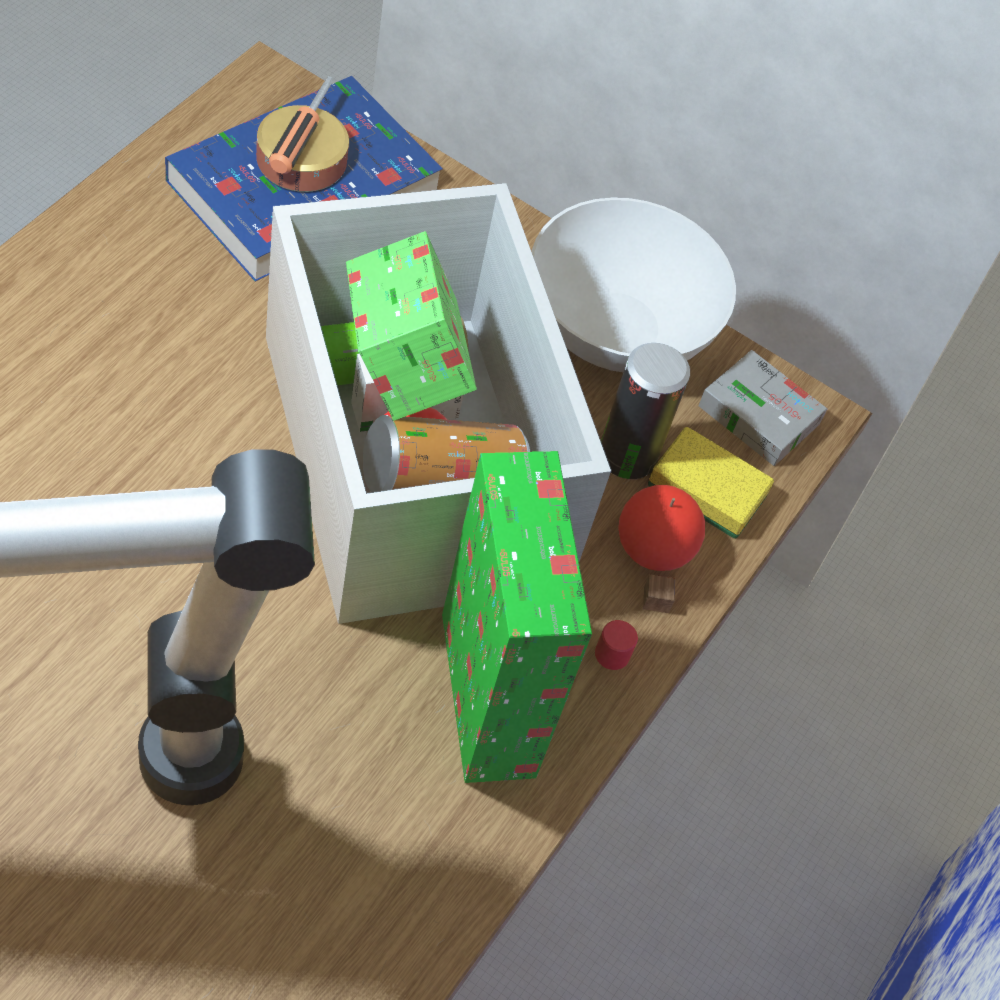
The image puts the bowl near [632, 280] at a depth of 1.7 m.
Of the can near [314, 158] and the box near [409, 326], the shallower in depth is the box.
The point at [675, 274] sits 1.6 m from the camera.
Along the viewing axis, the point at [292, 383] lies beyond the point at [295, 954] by 0.2 m.
